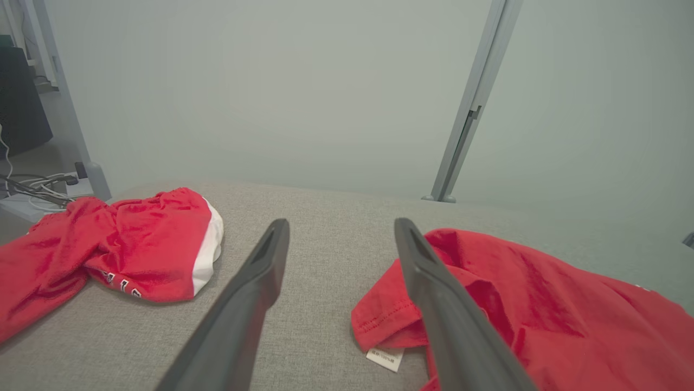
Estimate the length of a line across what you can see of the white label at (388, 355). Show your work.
True size ≈ 2.6 cm
Edges: (369, 349), (400, 360)
Size in the image = √((400 − 369)² + (360 − 349)²) = 33 px
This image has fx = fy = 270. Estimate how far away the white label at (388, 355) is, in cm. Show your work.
Depth = focal length × true size / size in the image = 270 × 2.6 / 33 = 21.3 cm
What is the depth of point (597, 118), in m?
0.686
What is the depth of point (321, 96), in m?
0.638
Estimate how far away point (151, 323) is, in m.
0.211
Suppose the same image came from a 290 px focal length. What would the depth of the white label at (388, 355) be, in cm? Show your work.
Depth = focal length × true size / size in the image = 290 × 2.6 / 33 = 22.8 cm
